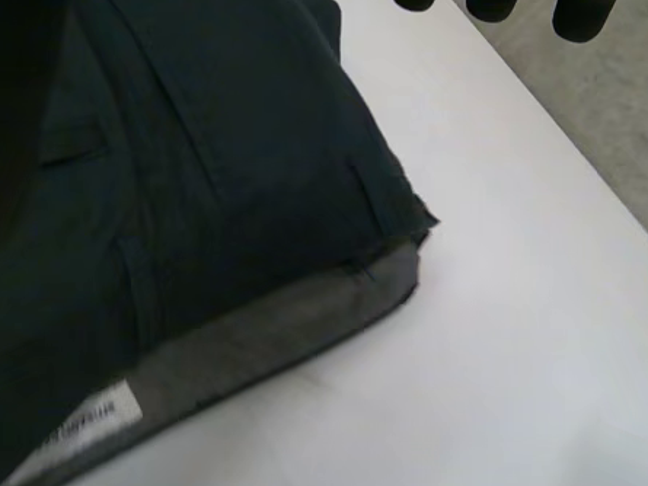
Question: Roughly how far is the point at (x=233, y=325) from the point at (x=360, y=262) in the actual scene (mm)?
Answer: 96 mm

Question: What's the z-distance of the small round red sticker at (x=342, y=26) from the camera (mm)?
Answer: I don't see any small round red sticker in this image.

